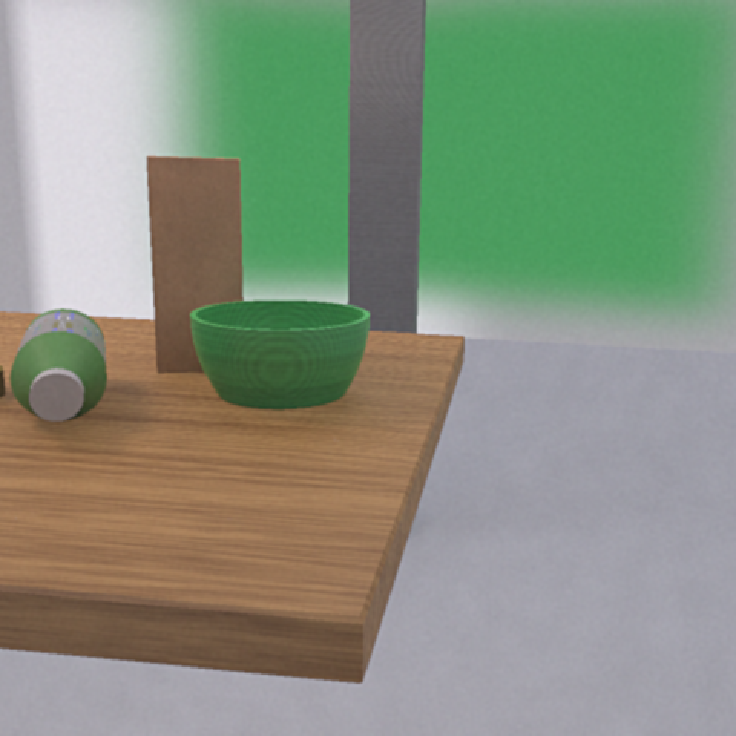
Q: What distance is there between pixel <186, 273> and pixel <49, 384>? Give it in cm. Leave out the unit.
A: 19.0
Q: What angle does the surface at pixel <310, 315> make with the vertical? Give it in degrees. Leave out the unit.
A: 5
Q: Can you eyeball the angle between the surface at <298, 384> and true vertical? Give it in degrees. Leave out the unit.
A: 22
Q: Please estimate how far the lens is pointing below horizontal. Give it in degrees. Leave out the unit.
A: 14
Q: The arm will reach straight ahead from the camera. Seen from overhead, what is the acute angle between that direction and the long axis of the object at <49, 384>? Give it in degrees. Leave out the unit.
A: 18
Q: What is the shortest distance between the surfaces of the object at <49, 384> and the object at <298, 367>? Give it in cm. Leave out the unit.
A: 6.1
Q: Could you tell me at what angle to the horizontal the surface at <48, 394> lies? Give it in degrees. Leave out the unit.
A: 90
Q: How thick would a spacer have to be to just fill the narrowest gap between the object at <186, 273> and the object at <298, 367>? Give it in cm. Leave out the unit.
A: 1.0
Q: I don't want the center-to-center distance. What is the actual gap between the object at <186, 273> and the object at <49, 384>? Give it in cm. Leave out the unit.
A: 3.9
